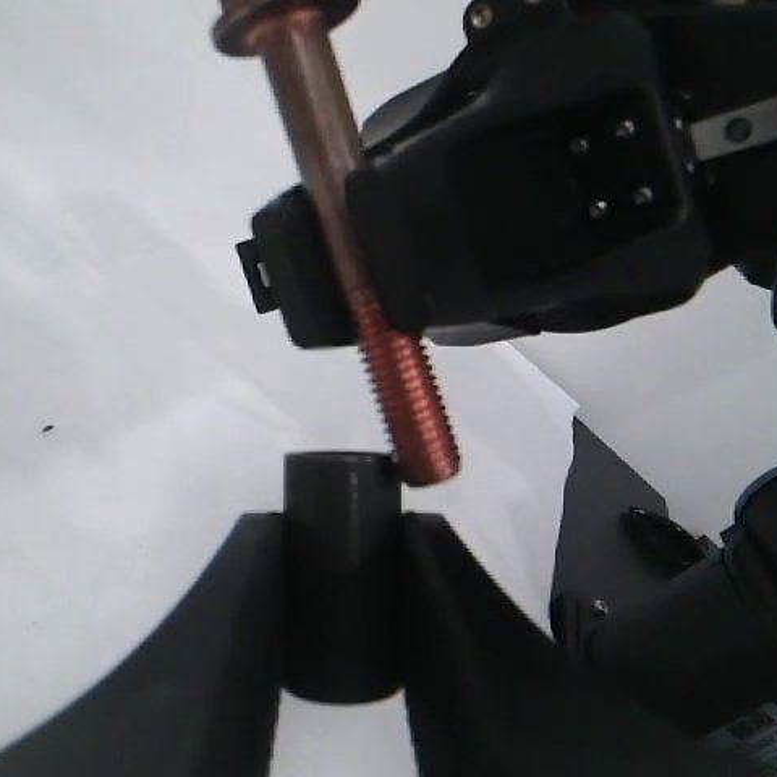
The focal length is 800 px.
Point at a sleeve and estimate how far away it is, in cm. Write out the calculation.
Location: (342, 599)
Edge pixels: (341, 452), (341, 704)
Size in pixels = 704 − 452 = 252 px
Actual size ≈ 3.2 cm
Depth = focal length × actual size / size in pixels = 800 × 3.2 / 252 = 10.2 cm
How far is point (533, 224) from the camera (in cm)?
12.4
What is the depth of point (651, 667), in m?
0.368
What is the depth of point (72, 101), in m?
0.472
